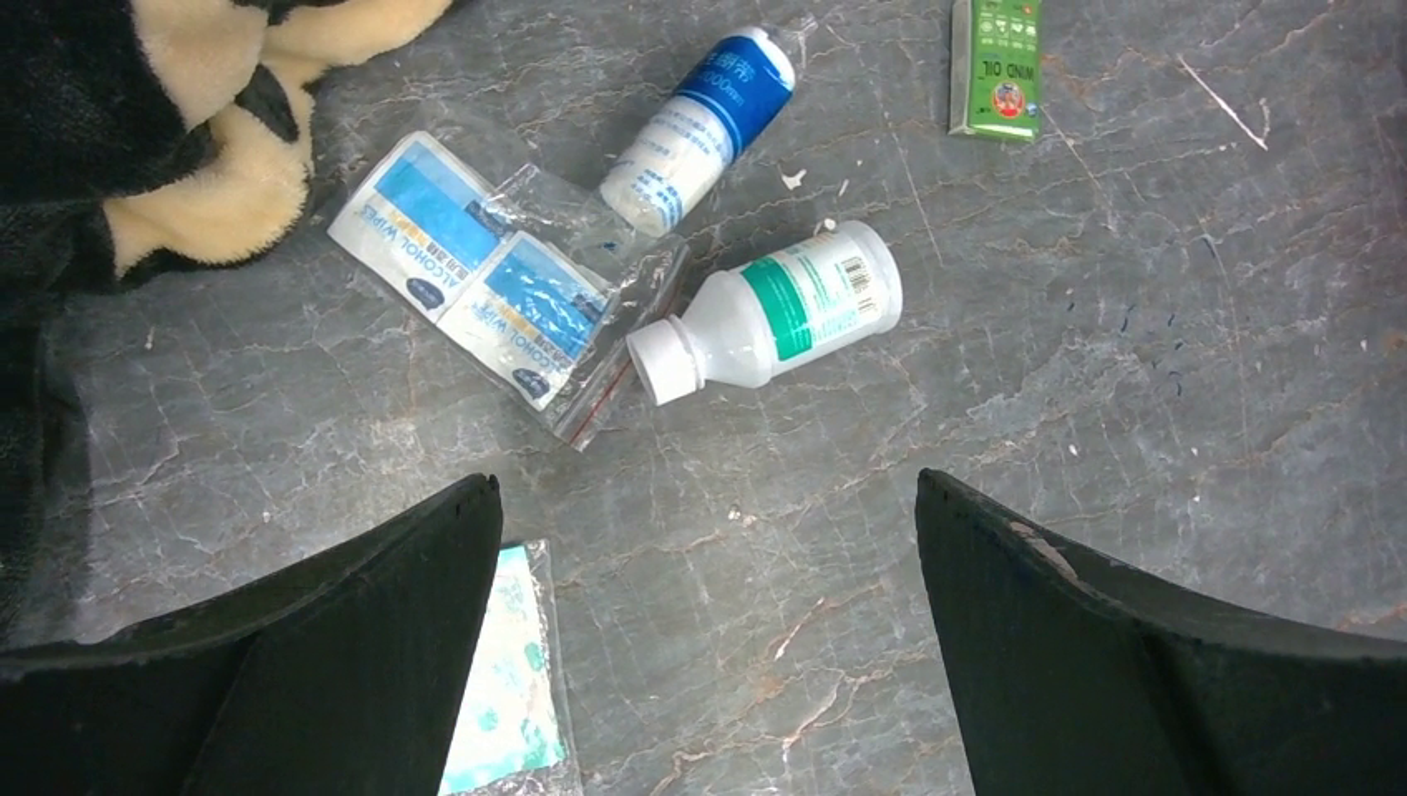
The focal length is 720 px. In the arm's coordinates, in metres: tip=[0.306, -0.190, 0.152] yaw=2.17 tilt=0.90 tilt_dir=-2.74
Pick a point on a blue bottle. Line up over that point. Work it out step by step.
Blue bottle: pixel (697, 128)
Going straight down, the gripper lands at: (624, 445)
Offset right in the image: about 0.020 m
Offset up in the image: about 0.111 m
Image right, in the arm's axes = (cos(yaw), sin(yaw)) = (cos(2.17), sin(2.17)) = (-0.564, 0.826)
Image up, in the arm's axes = (-sin(yaw), cos(yaw)) = (-0.826, -0.564)
Move = offset right * image right + offset up * image up = 0.020 * (-0.564, 0.826) + 0.111 * (-0.826, -0.564) = (-0.103, -0.046) m
Target = tip + move = (0.306, -0.190) + (-0.103, -0.046) = (0.203, -0.236) m
Distance to move = sqrt((-0.103)^2 + (-0.046)^2) = 0.113 m
Lined up before the move (within 0.02 m)? 0.113 >= 0.02, so no
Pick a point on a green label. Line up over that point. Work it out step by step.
Green label: pixel (772, 310)
Going straight down, the gripper lands at: (624, 445)
Offset right in the image: about 0.047 m
Offset up in the image: about 0.049 m
Image right, in the arm's axes = (cos(yaw), sin(yaw)) = (cos(2.17), sin(2.17)) = (-0.564, 0.826)
Image up, in the arm's axes = (-sin(yaw), cos(yaw)) = (-0.826, -0.564)
Move = offset right * image right + offset up * image up = 0.047 * (-0.564, 0.826) + 0.049 * (-0.826, -0.564) = (-0.067, 0.011) m
Target = tip + move = (0.306, -0.190) + (-0.067, 0.011) = (0.239, -0.179) m
Distance to move = sqrt((-0.067)^2 + 0.011^2) = 0.068 m
Lined up before the move (within 0.02 m)? 0.068 >= 0.02, so no
